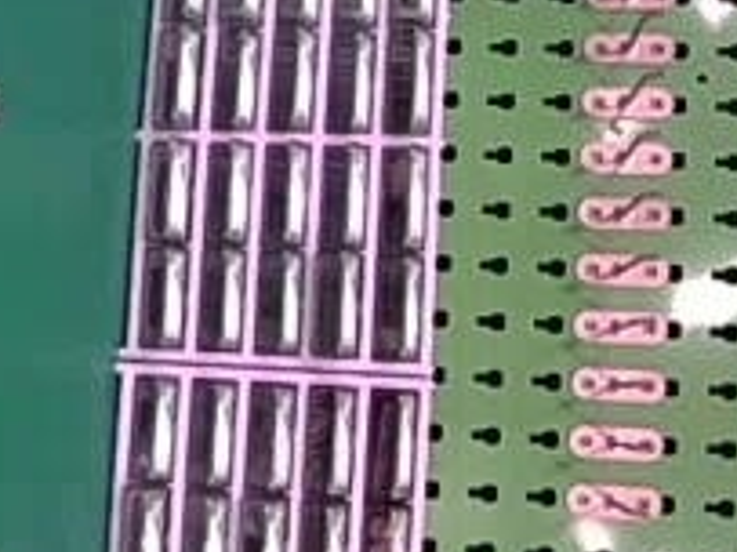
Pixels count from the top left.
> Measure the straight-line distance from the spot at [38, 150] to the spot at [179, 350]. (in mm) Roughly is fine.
170 millimeters.
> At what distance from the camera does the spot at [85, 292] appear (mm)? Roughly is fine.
509 millimeters.
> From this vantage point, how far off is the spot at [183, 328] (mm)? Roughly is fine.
553 millimeters.
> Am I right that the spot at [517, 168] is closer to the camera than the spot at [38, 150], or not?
No.
